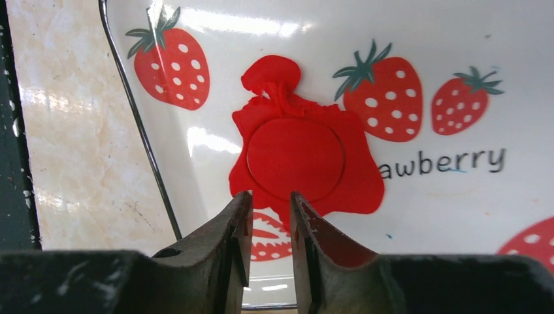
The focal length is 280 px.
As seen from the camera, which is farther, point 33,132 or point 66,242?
point 66,242

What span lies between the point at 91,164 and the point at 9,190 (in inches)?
3.45

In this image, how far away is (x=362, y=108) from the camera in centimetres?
17.8

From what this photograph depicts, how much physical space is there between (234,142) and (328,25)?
95 millimetres

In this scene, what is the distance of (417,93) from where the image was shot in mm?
170

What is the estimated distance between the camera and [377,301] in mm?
35

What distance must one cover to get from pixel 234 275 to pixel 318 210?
121mm

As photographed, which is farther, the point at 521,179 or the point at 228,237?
the point at 521,179

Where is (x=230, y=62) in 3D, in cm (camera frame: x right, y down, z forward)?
(-2.9, -6.1, 17.8)

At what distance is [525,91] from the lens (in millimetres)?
163

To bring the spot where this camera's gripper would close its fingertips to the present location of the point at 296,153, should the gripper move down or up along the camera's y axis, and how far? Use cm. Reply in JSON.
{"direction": "up", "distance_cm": 2.4}

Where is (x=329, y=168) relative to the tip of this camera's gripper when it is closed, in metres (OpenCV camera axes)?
(0.040, -0.014, 0.044)

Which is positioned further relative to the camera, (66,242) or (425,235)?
(66,242)

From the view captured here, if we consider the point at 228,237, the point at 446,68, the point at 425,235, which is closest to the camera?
the point at 228,237

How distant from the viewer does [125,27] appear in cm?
18.1

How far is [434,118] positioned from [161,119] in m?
0.18

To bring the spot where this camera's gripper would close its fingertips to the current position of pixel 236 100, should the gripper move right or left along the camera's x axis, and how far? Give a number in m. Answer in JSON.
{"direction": "left", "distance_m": 0.023}

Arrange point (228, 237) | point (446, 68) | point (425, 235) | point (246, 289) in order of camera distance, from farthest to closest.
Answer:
point (246, 289) > point (425, 235) > point (446, 68) > point (228, 237)

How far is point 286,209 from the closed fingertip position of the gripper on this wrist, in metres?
0.06

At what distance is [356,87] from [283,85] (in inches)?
1.76

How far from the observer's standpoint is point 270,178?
0.20 meters

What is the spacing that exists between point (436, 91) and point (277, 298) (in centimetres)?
20.2

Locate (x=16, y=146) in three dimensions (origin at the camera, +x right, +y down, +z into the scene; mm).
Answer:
(-209, -10, 224)

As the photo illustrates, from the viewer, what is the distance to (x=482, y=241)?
0.653 ft

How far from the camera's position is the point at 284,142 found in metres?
0.19

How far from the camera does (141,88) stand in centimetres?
19.4

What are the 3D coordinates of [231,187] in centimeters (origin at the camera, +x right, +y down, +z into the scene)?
(-3.4, 2.1, 20.9)
